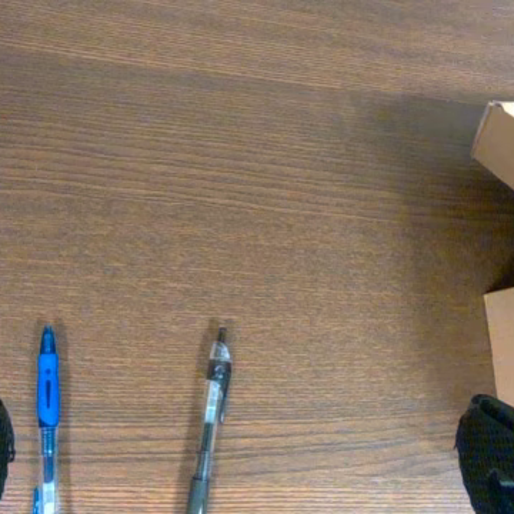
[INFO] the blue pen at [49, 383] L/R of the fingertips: left
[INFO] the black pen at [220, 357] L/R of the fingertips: left
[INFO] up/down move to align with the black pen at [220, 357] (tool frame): 11 centimetres down
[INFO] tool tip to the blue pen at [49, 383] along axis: 14 centimetres
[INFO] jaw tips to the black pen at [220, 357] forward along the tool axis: 16 centimetres
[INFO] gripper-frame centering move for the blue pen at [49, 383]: 11 centimetres left and 11 centimetres down
